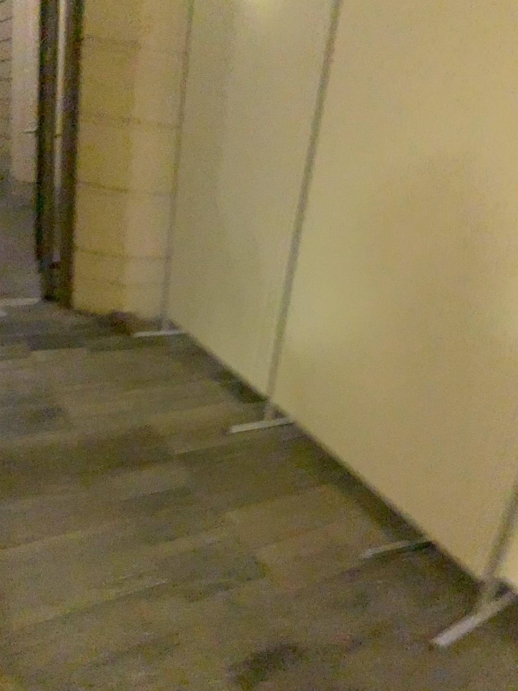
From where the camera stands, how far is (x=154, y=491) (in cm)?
208

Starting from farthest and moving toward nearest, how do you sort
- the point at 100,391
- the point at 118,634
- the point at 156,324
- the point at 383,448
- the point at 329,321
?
the point at 156,324
the point at 100,391
the point at 329,321
the point at 383,448
the point at 118,634

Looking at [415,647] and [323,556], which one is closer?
[415,647]

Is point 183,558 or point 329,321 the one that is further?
point 329,321

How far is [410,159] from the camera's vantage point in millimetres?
1842

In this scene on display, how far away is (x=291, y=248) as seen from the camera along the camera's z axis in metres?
2.44

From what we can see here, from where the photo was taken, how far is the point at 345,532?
2.02 m

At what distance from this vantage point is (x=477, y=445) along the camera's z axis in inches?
66.1

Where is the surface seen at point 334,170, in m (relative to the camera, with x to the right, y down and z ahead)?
(0.29, -0.64, 2.17)

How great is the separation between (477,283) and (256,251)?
1.23 metres

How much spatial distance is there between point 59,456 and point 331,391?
1082mm

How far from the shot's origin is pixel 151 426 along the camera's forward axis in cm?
252

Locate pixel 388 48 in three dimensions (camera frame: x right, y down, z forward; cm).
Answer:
(43, -95, 189)

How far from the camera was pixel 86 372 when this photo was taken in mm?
2932

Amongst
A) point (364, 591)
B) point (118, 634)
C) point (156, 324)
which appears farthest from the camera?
point (156, 324)

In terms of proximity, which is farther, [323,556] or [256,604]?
[323,556]

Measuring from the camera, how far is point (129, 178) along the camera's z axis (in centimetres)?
352

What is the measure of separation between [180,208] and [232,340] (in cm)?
93

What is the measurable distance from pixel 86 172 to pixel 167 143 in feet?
1.76

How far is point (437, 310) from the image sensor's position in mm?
1783

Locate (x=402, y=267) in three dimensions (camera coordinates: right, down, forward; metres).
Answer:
(0.48, -0.23, 1.90)

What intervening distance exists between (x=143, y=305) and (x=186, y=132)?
1.18 meters

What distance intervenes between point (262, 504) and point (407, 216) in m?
1.14
